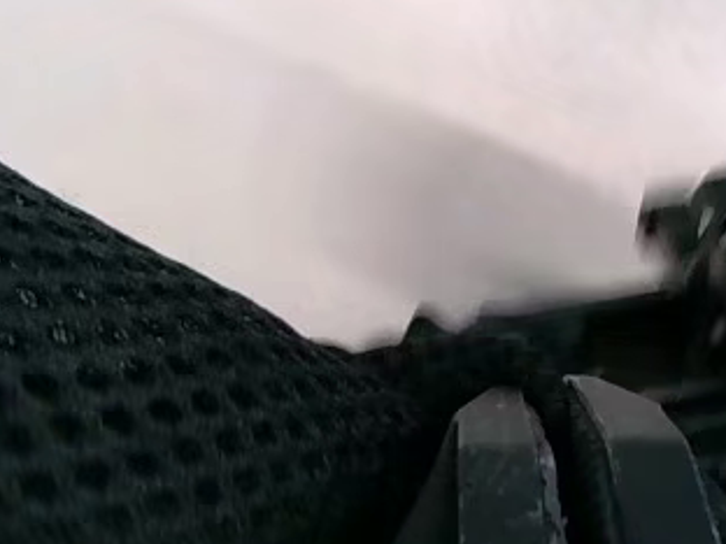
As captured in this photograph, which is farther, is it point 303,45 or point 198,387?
point 303,45

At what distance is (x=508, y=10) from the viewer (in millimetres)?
244

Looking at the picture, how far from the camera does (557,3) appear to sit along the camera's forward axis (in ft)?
0.82

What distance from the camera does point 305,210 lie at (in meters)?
0.20

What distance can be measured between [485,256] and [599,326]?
0.06 m

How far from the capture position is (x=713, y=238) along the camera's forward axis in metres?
0.13

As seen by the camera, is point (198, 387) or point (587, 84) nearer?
point (198, 387)

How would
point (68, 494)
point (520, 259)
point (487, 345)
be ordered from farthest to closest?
point (520, 259), point (487, 345), point (68, 494)

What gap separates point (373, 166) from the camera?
208mm

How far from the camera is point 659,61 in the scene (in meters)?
0.24

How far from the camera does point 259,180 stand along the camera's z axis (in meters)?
0.20

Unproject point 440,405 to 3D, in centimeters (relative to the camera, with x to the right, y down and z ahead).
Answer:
(0.9, 1.5, 10.0)

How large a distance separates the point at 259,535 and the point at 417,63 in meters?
0.17

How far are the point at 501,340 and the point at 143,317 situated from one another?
4.0cm

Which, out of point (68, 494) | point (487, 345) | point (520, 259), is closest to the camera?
point (68, 494)

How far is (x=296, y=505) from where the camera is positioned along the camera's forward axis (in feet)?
0.28

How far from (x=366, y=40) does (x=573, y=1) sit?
2.43 inches

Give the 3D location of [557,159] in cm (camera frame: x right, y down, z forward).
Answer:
(4.6, -2.7, 21.7)

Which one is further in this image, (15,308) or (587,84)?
(587,84)

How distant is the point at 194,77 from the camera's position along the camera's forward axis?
0.22 m

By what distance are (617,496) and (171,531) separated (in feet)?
0.12

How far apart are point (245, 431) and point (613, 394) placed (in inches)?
1.39

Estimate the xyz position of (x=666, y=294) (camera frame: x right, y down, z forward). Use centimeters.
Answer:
(4.9, 0.3, 14.3)
